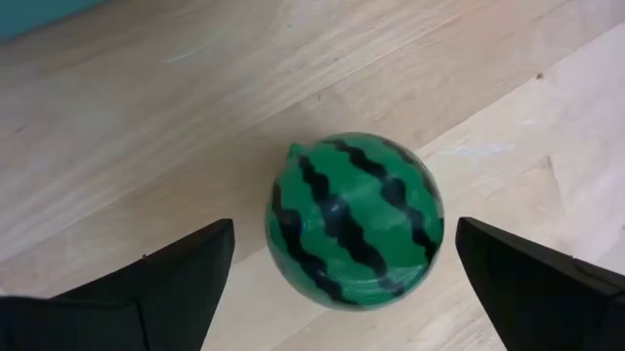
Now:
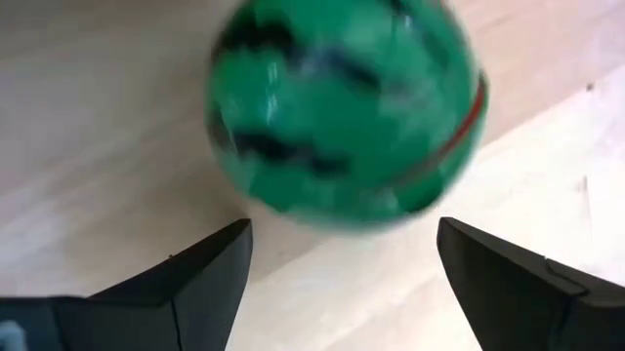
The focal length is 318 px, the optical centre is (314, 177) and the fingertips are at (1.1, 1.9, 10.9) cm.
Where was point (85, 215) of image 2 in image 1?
[112, 195]
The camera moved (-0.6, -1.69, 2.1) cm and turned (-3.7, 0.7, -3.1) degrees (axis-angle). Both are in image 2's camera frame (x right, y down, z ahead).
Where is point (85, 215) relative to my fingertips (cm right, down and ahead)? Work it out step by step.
Same point in image 1: (112, 195)
Lens distortion: small
Without the rotation = (112, 195) rotated by (3.7, -0.7, 3.1) degrees = (106, 163)
Shift in y = 163 − 215 = -52 px
Pixels from centre = 163 − 177 = -14 px
Depth = (focal length × move down − pixels from centre × move ahead) / shift = (318 × (-1.69) − (-14) × 2.1) / (-52) = (-537.42 − (-29.4)) / (-52) = -508.02 / (-52) = 9.8 cm
Right of the camera = (x − centre x) × depth / focal length = (85 − 314) × 9.8 / 318 = -7.1 cm
Down from the camera = (y − centre y) × depth / focal length = (215 − 177) × 9.8 / 318 = 1.2 cm
Offset = (right, down, depth) − fingertips = (-7.1, 1.2, 9.8) − (1.1, 1.9, 10.9) = (-8.2, -0.7, -1.1) cm
Would the fingertips close on that exact spot? no
